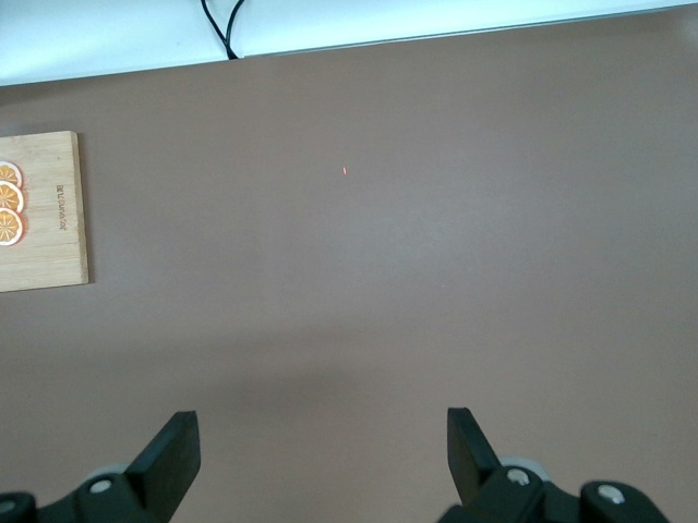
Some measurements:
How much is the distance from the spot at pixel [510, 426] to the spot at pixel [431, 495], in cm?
About 15.6 centimeters apart.
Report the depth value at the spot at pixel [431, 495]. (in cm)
Estimated at 62.3 centimeters.
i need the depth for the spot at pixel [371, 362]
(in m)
Around 0.633 meters.
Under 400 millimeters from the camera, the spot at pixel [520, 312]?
No
